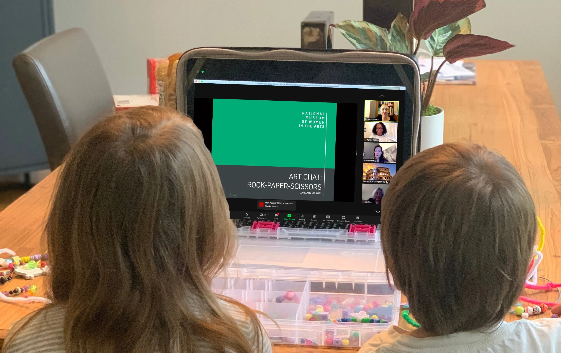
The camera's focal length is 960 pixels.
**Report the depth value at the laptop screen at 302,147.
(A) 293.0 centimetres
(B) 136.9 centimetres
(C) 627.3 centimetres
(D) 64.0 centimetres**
B

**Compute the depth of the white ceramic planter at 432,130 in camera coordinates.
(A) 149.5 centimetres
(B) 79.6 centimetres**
A

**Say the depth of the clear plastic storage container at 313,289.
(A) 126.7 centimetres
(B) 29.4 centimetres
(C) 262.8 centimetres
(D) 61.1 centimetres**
A

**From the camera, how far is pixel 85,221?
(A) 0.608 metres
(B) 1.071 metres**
B

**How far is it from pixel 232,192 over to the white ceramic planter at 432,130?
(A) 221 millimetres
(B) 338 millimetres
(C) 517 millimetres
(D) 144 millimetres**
B

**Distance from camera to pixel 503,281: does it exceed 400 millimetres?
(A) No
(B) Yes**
B

